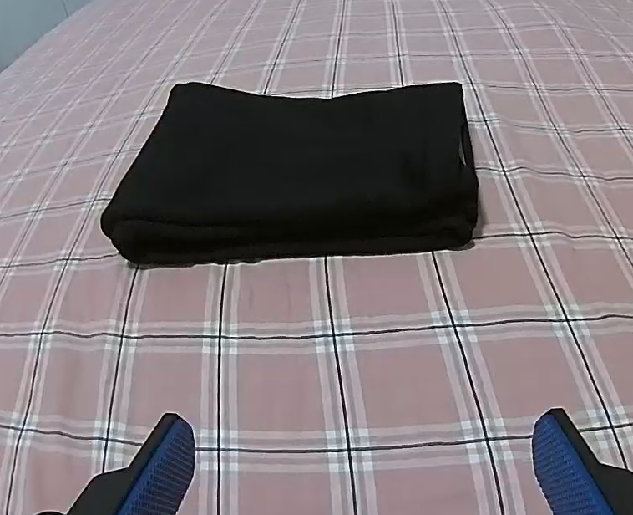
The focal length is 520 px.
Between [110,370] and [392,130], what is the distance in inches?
11.82

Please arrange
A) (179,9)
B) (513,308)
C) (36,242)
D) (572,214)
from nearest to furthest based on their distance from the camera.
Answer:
1. (513,308)
2. (572,214)
3. (36,242)
4. (179,9)

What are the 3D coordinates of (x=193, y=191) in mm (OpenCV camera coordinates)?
(-101, -54, 413)

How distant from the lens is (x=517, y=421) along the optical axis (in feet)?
0.931

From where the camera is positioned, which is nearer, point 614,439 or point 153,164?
point 614,439

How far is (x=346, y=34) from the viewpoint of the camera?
730 millimetres

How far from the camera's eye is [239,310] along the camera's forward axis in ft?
1.243

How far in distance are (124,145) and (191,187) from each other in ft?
0.730

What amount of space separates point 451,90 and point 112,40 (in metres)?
0.768

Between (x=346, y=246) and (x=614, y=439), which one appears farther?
(x=346, y=246)

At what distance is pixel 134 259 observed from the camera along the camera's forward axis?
418 mm

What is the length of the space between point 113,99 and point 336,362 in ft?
1.845

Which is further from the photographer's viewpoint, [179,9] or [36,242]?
[179,9]

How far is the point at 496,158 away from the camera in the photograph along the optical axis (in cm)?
46.4

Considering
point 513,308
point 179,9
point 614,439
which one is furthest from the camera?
point 179,9

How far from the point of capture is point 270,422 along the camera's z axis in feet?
1.021

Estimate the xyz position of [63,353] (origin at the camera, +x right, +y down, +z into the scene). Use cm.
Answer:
(-20.3, 7.3, 37.1)

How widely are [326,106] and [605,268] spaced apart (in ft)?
0.962

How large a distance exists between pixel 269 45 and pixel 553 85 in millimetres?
414

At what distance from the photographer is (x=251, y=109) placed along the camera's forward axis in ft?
1.637

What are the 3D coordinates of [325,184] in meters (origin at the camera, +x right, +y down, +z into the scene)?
(0.006, -0.056, 0.397)

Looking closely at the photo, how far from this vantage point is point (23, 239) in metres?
0.487

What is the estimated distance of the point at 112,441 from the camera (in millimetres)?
314
